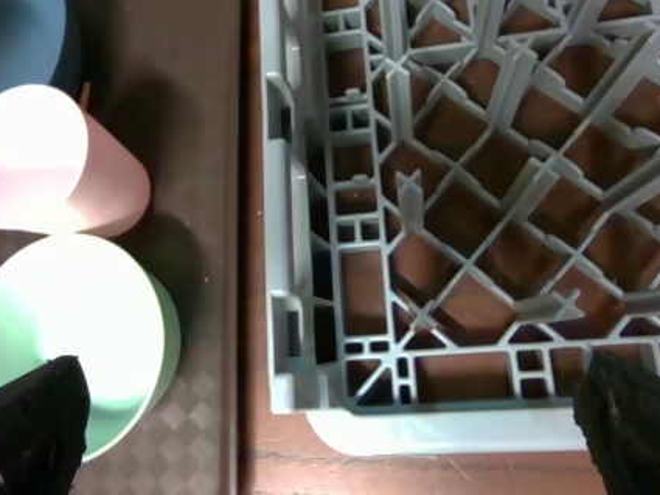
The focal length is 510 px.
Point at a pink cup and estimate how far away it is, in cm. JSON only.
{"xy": [52, 179], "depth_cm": 28.7}
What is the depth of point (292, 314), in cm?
21.0
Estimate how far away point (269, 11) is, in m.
0.228
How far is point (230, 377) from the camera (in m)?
0.289
